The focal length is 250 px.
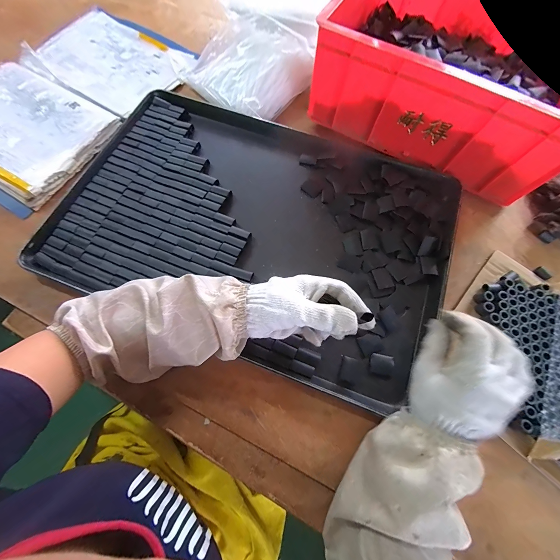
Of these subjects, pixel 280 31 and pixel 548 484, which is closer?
pixel 548 484

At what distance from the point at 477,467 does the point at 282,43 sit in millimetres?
669

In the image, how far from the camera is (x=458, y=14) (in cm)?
45.4

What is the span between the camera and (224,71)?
48.1 cm

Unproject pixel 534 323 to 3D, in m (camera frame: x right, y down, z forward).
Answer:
(0.346, 0.059, 0.341)

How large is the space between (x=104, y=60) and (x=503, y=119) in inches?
29.26

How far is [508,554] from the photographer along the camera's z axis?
28.4cm

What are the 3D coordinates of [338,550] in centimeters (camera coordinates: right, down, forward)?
(6.9, 31.6, 29.4)

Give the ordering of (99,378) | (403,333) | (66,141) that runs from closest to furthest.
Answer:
(99,378)
(403,333)
(66,141)

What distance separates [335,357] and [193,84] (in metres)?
0.58

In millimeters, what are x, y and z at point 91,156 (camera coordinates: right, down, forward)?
(-337, -220, 448)

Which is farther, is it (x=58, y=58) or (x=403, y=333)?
(x=58, y=58)

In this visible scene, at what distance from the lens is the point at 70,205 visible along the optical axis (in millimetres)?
405

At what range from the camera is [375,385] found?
13.14 inches

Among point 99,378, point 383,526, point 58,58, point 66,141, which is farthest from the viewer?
point 58,58

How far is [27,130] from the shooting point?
1.505 feet

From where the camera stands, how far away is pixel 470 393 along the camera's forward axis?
0.22 meters

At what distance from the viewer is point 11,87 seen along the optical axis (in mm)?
489

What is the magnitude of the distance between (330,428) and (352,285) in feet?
0.64

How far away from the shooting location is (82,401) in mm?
667

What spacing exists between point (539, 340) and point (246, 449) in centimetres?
41.1

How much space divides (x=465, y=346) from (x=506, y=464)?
0.673ft

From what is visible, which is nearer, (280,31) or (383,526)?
(383,526)
